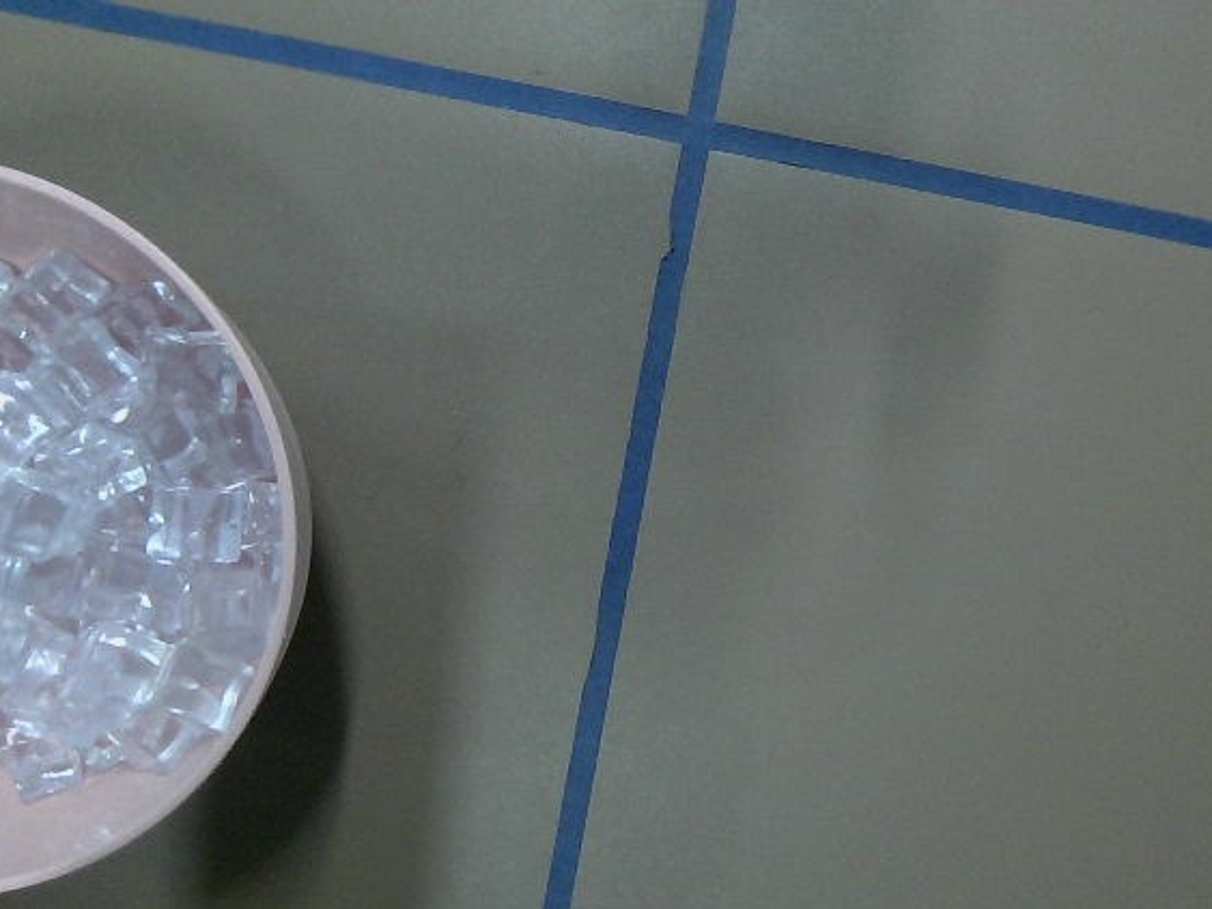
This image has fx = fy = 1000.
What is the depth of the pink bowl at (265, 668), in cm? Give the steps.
Real size ≈ 15.7 cm
Opposite edges: (147, 240), (147, 830)
Apparent size = 830 - 240 = 590 px
Depth = focal length × real size / apparent size = 1000 × 15.7 / 590 = 26.6 cm
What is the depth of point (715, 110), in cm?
36.2
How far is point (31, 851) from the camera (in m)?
0.281
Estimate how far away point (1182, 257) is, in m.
0.372
